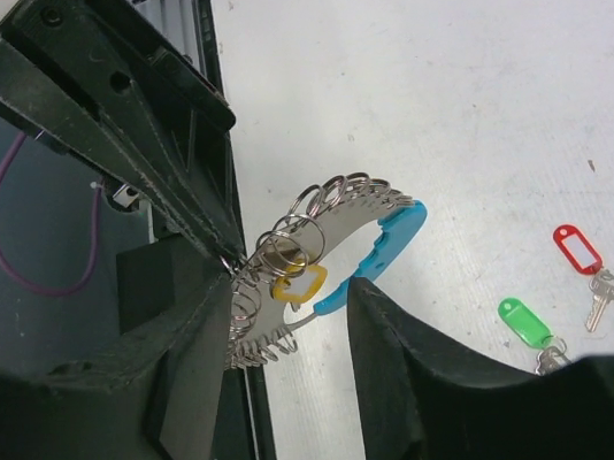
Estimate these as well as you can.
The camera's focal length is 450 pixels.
Is the red-tagged key at a distance of at most 500 millimeters from the gripper's fingertips, in a straight line?
yes
What horizontal direction in the frame should the short blue segment be shifted so that it lines up with the gripper?
left
With respect to the short blue segment, where is the red-tagged key in depth from the camera: farther or closer?
farther
